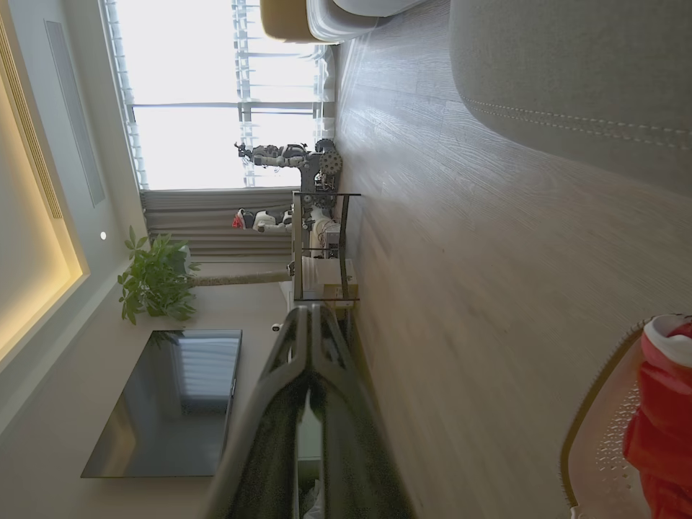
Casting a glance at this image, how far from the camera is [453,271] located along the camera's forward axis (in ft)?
3.804

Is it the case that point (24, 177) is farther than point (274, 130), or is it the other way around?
point (274, 130)

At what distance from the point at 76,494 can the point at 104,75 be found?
3.573 meters

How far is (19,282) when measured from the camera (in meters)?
2.639

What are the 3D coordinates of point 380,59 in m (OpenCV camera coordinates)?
(0.177, -1.054, 1.907)

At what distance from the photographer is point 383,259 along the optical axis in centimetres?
197.0

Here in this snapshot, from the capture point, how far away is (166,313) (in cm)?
339.9

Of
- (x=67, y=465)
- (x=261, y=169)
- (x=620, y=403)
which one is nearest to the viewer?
(x=620, y=403)

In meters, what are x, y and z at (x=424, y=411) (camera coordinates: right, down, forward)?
(0.301, 0.588, 1.427)

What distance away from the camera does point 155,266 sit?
11.388ft

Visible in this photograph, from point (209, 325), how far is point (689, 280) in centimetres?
321.6

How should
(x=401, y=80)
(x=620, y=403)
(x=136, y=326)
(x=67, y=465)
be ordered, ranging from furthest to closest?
(x=136, y=326) > (x=67, y=465) > (x=401, y=80) > (x=620, y=403)

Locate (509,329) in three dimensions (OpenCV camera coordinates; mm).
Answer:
(377, 165, 881)

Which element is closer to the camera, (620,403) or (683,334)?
(683,334)

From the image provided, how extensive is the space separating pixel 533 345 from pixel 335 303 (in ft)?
6.029

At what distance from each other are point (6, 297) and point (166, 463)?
190.5cm

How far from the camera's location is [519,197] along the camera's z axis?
0.827 metres

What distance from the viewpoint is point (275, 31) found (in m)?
2.431

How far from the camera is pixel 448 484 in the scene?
4.046ft

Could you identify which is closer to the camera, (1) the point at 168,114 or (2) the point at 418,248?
(2) the point at 418,248

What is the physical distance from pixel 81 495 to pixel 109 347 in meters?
1.369

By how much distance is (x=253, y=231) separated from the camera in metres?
3.934

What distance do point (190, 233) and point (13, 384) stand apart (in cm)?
212.4
